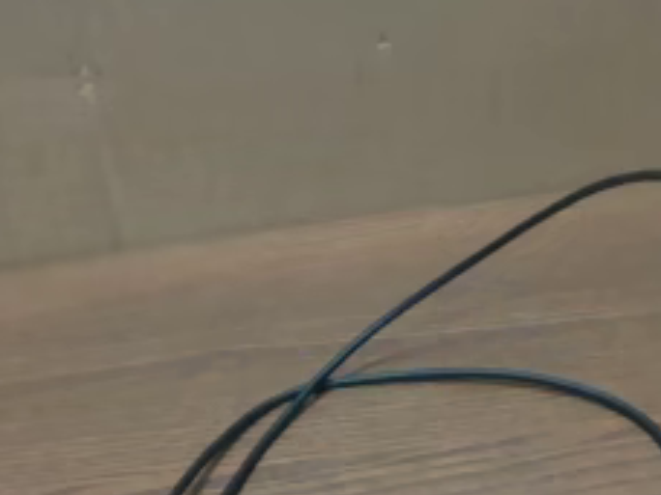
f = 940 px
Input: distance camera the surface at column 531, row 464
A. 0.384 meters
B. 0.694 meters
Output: A. 0.384 meters
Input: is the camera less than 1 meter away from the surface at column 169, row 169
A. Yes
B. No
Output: A. Yes
